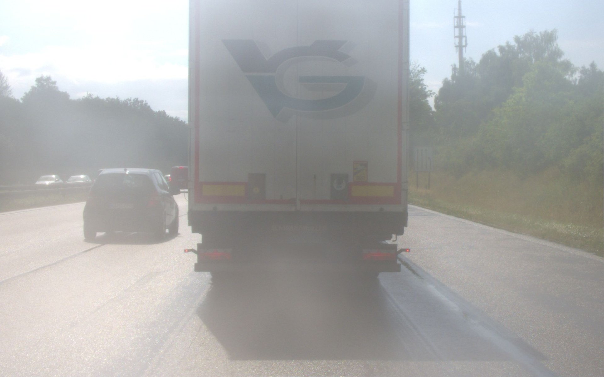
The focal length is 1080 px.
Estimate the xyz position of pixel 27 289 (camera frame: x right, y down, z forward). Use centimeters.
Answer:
(-342, 131, 1350)

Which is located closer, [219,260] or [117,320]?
[117,320]

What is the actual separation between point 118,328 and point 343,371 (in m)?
3.04

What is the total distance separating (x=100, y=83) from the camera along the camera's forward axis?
1207cm

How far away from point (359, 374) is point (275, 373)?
63cm

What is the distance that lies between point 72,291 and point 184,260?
2.04m

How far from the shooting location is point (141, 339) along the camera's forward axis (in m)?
9.83

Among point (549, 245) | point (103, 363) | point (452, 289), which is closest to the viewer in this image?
point (103, 363)

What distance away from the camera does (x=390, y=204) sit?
12.2 metres

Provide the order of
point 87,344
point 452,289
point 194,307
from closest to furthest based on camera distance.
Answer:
point 87,344
point 194,307
point 452,289

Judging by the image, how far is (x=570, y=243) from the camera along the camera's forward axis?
2370 cm

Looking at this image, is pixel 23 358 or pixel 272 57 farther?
pixel 272 57

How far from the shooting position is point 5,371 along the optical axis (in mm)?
8114

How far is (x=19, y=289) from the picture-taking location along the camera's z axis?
13495 mm

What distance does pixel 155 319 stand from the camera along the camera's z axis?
10904mm

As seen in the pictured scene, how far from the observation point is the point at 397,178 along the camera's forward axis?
40.7ft

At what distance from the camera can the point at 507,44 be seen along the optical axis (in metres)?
12.0

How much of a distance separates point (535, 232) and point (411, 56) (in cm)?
1586

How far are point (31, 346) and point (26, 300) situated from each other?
11.2ft

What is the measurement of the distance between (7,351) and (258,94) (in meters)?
4.54

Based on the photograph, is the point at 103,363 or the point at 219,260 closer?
the point at 103,363

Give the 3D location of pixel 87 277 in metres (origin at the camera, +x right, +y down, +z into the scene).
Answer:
(-3.04, 1.32, 15.42)

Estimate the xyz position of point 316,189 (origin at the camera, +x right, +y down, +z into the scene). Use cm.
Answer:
(20, 6, 1246)
